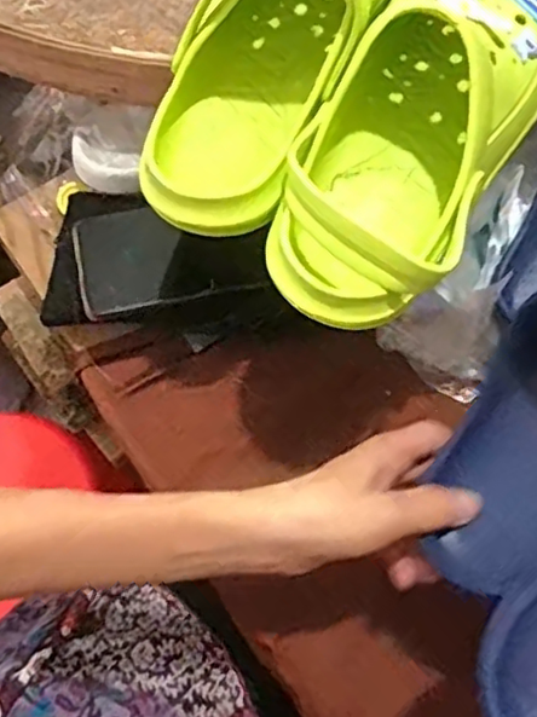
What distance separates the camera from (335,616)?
496 millimetres

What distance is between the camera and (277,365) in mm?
547

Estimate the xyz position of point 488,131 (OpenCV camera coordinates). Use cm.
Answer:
(12.1, -12.5, 38.6)

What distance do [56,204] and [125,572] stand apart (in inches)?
12.14

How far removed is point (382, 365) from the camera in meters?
0.55

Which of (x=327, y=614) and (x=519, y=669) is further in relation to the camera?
(x=327, y=614)

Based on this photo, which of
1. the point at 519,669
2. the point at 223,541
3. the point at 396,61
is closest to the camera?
the point at 519,669

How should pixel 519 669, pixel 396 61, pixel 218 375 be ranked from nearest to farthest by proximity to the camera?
pixel 519 669, pixel 396 61, pixel 218 375

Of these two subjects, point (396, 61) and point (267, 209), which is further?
point (396, 61)

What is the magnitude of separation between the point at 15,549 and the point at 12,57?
0.34 meters

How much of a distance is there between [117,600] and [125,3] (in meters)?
0.49

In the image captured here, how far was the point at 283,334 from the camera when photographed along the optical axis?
1.787ft

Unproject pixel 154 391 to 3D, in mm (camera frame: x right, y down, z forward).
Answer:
(-83, 22, 536)

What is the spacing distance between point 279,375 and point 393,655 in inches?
7.73

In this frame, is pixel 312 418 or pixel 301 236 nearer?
pixel 301 236

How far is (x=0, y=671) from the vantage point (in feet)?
1.70

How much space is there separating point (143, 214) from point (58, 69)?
126mm

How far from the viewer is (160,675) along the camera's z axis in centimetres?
55.3

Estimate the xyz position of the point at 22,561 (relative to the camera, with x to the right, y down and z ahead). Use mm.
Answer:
(-126, 102, 390)

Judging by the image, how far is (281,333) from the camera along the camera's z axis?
0.54 meters

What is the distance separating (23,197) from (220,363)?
0.719 feet

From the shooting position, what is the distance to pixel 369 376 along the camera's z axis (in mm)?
547

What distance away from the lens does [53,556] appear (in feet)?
1.29
